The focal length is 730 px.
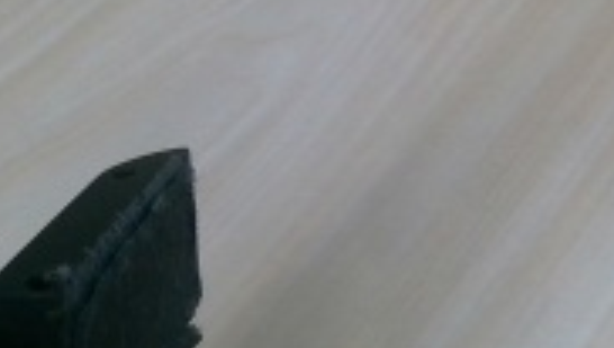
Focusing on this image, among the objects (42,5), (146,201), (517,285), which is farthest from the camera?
(42,5)

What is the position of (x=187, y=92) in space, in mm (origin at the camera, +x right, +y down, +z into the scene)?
(-36, -25, 232)

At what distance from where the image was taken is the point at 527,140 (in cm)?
23.2

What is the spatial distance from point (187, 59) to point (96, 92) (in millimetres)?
29

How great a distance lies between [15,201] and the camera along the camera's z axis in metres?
0.22

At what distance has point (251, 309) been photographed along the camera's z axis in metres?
0.21

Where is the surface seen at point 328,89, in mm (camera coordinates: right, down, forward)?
(8, -27, 235)

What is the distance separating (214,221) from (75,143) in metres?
0.05

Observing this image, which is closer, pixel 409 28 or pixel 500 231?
pixel 500 231

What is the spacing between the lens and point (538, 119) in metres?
0.23

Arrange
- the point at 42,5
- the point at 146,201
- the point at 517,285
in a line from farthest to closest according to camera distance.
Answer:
the point at 42,5 > the point at 517,285 > the point at 146,201

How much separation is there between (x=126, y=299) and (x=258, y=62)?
16.5 centimetres

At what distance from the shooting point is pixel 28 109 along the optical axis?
22.7 cm

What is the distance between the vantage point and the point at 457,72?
24.0 cm

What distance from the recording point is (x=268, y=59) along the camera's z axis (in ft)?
0.78

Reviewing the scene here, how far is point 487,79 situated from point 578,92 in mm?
32

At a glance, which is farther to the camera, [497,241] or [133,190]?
[497,241]

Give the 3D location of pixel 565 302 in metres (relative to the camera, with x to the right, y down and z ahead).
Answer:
(0.077, 0.038, 0.213)

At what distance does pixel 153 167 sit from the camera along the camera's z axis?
92 millimetres

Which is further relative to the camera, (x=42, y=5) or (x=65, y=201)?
(x=42, y=5)

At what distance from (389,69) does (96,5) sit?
9.6 cm

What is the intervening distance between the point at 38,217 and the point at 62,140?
24 millimetres

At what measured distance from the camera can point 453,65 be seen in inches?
9.48
